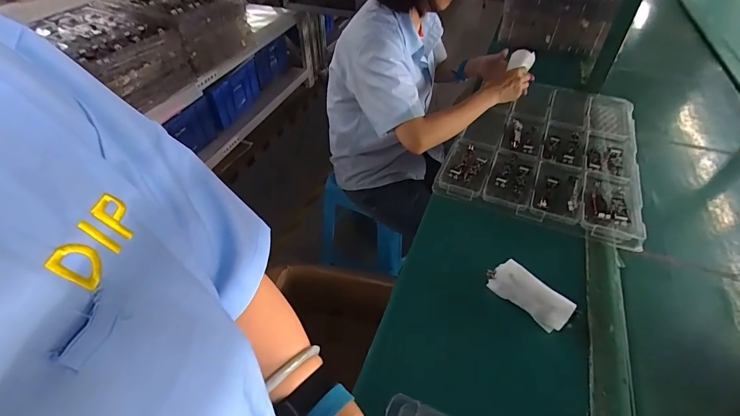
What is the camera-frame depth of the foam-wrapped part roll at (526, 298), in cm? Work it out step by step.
Edge pixels: (489, 270), (565, 324)
Real size across the line of sight ≈ 15.0 cm
Size in pixels = sqrt((565 - 489)^2 + (324 - 270)^2) = 93 px
Focal length ≈ 370 px
Distance = focal length * real size / size in pixels = 370 * 15.0 / 93 = 59.7 cm
